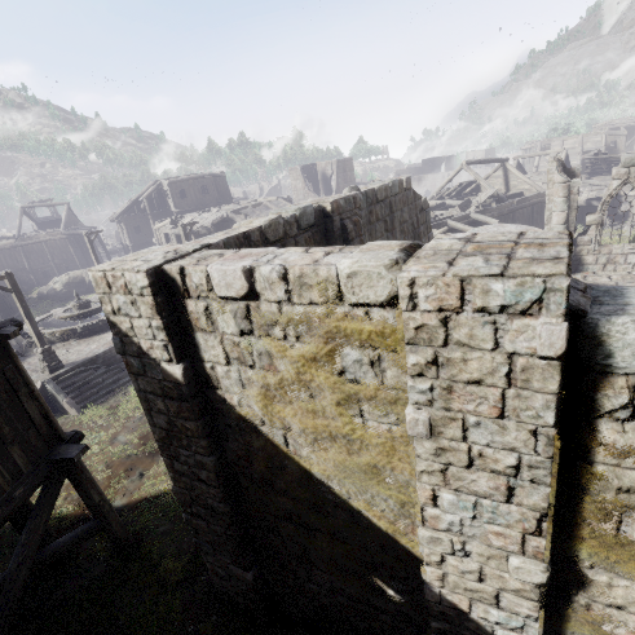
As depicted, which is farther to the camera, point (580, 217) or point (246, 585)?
point (580, 217)

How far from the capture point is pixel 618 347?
3161 millimetres

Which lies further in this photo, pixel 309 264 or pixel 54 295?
pixel 54 295

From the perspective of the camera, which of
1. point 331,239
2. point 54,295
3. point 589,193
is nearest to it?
point 331,239

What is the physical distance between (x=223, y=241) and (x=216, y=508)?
4514 millimetres

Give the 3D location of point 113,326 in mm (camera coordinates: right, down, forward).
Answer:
(-3036, 150, 6308)

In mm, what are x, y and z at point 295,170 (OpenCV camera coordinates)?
(-2626, -18259, 53022)

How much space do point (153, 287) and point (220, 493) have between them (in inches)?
139

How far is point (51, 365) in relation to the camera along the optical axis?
19650 mm

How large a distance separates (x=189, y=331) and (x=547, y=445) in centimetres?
457

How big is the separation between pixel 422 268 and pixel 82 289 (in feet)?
147

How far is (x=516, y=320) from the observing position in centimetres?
319

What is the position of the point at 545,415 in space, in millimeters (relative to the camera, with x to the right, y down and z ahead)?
(1918, 829, 3360)

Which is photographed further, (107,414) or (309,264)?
(107,414)

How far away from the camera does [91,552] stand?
11215 millimetres

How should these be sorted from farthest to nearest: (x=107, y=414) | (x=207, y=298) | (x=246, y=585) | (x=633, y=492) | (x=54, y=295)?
(x=54, y=295) → (x=107, y=414) → (x=246, y=585) → (x=207, y=298) → (x=633, y=492)

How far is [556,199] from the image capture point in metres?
19.0

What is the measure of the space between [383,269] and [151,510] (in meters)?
12.2

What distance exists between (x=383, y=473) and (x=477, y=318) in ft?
8.41

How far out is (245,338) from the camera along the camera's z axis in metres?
5.33

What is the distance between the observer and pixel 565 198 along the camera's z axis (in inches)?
740

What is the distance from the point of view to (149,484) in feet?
45.8

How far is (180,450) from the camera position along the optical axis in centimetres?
677
